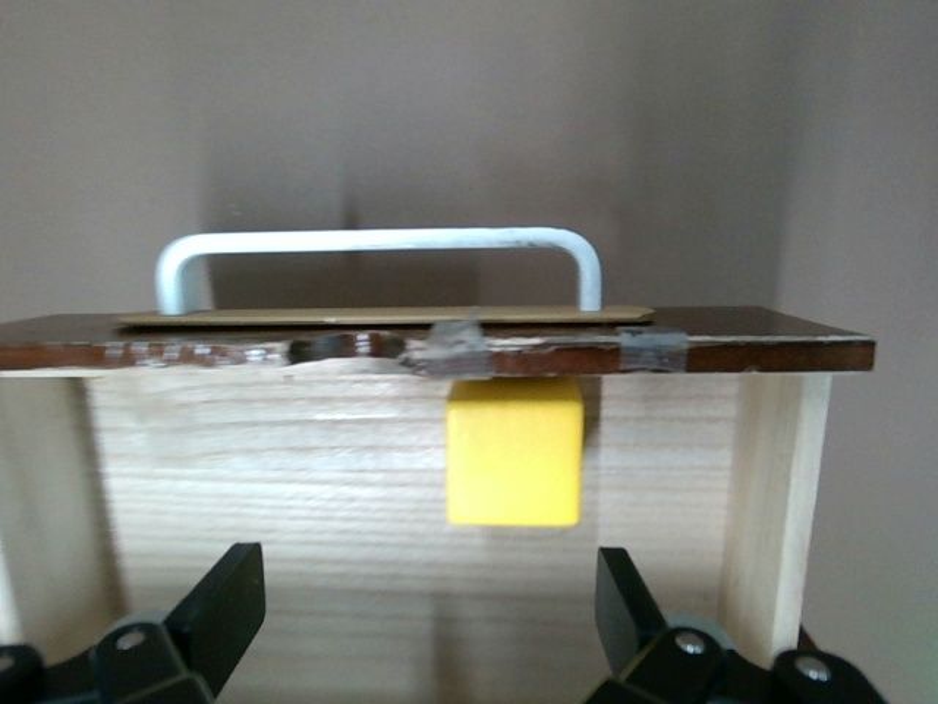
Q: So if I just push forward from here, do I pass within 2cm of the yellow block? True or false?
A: false
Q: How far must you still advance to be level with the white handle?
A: ~6.3cm
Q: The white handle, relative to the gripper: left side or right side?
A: left
